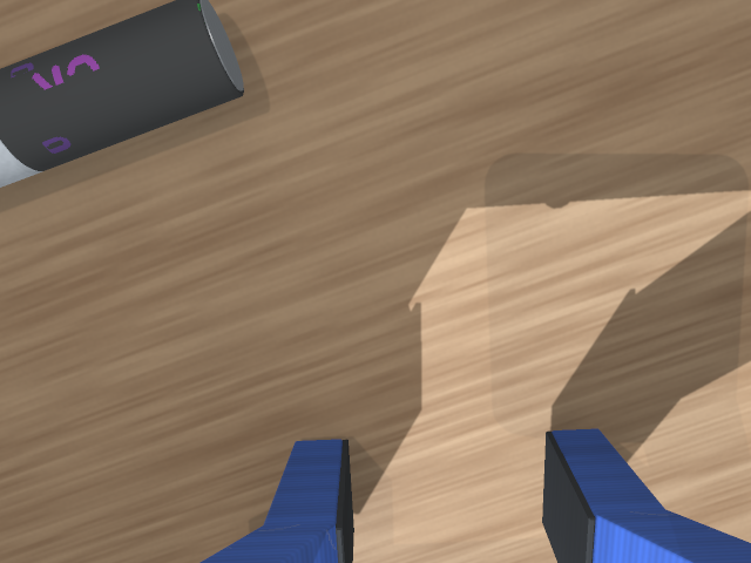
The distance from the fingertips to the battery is 3.2 in.
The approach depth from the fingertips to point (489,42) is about 0.2 in.
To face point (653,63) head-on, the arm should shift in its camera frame up.
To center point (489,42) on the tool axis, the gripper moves 0.2 in right and 2.8 in up.
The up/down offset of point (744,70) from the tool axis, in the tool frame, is 2.7 in up.
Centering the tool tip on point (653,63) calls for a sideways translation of 1.2 in right.
